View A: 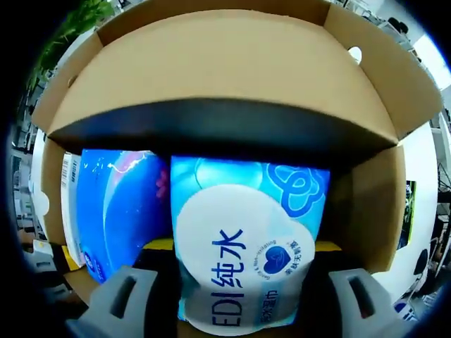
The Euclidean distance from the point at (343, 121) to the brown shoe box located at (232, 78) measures 4 cm.
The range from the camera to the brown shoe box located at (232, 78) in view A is 4 cm.
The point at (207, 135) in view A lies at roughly 7 cm from the camera.
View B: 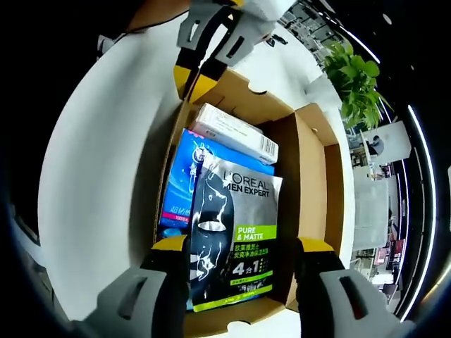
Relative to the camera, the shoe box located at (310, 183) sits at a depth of 20 cm.
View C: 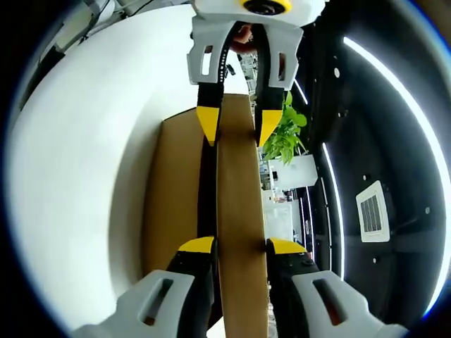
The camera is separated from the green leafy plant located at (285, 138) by 64 cm.
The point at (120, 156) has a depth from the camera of 14 cm.
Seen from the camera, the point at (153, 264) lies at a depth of 13 cm.
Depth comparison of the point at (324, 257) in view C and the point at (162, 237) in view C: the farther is the point at (324, 257) in view C.
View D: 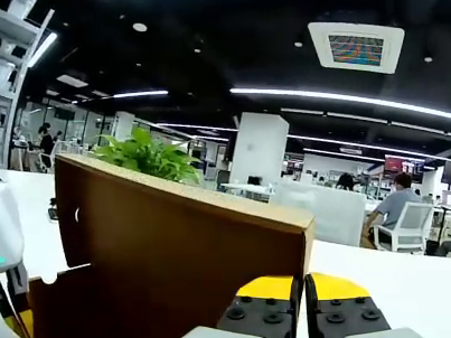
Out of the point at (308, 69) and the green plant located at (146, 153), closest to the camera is the green plant located at (146, 153).
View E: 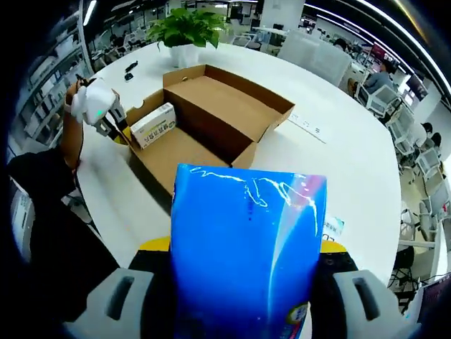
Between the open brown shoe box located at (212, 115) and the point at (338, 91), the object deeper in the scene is the point at (338, 91).
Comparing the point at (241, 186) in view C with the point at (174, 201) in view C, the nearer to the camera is the point at (241, 186) in view C.
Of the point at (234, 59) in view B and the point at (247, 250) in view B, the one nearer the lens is the point at (234, 59) in view B.
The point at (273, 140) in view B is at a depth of 23 cm.
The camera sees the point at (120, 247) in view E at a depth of 23 cm.
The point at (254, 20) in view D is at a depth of 231 cm.
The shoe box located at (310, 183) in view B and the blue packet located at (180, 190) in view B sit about 18 cm from each other.
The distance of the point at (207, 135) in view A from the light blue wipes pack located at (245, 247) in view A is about 6 cm.
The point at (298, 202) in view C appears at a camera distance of 562 cm.
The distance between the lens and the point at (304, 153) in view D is 460 cm.
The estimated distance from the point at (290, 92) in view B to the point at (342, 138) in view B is 55 cm.
